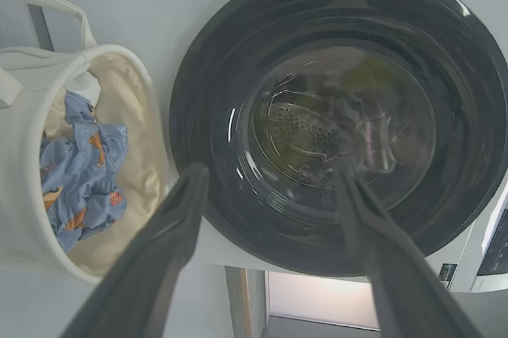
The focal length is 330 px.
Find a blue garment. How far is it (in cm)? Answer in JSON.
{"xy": [82, 159], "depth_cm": 37.7}
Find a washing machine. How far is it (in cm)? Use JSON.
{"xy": [399, 43], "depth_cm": 41.8}
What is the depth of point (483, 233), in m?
0.556
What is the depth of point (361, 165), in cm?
54.3
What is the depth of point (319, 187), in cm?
58.8
